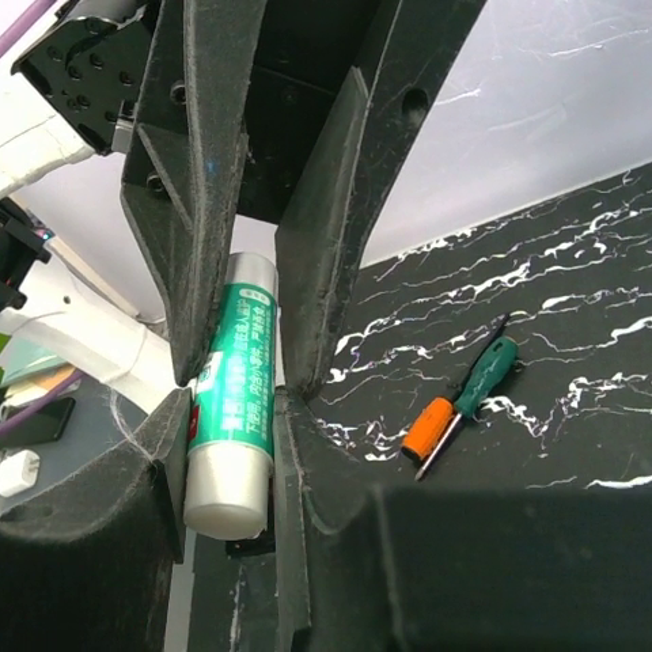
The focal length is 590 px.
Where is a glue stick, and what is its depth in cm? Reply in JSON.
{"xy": [228, 438], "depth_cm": 12.6}
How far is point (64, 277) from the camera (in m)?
0.473
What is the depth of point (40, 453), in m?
0.897
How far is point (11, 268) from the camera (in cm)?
44.7
